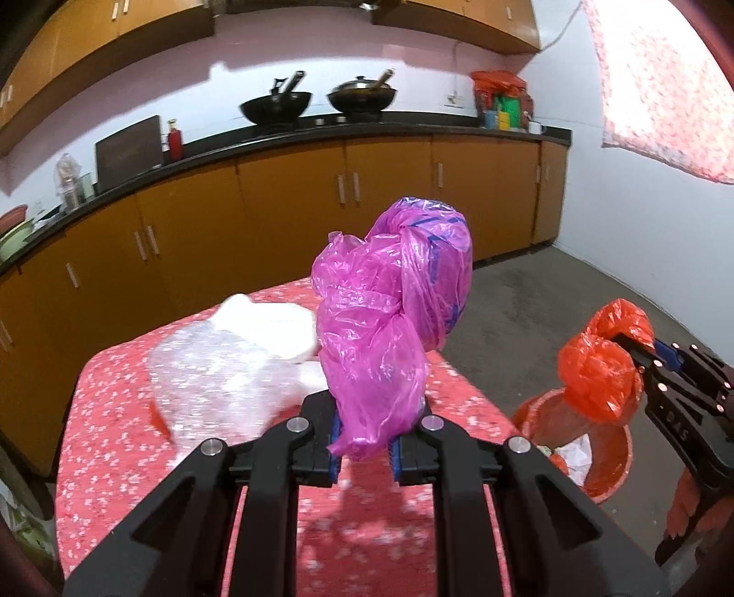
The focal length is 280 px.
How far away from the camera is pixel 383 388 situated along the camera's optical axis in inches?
3.10

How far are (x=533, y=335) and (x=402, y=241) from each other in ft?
3.788

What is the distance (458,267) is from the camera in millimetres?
108

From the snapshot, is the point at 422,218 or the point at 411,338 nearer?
the point at 411,338

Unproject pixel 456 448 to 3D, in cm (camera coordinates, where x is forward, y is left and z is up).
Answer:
(6.5, -2.4, -4.0)

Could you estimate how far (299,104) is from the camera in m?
0.916

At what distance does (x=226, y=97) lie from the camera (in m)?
1.022

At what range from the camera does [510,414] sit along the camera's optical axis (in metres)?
0.749

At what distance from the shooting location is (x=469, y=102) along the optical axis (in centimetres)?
152.1

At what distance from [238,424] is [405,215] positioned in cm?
18.1

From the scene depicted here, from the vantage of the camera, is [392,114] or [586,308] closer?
[586,308]

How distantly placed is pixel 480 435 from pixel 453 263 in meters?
0.197

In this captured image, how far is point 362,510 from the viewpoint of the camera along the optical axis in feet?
0.583

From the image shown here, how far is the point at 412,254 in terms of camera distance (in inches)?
4.17

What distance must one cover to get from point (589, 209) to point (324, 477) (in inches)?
81.41

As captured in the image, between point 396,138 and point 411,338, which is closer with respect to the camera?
point 411,338

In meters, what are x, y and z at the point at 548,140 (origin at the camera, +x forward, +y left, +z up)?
(1.225, -1.084, 0.941)

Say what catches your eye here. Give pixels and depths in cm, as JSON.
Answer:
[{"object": "bunched magenta plastic bag", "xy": [390, 322], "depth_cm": 9.8}]
